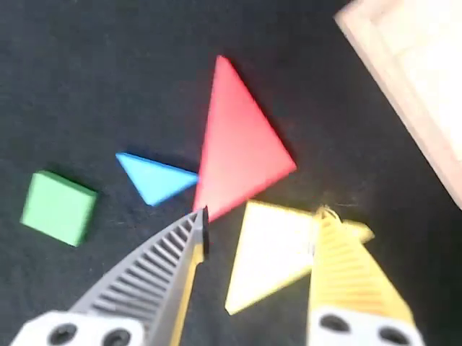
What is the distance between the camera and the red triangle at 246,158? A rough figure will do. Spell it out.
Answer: Nineteen centimetres.
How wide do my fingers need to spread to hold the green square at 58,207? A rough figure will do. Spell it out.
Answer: Four centimetres.
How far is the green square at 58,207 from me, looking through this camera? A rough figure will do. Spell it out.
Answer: Twenty-one centimetres.
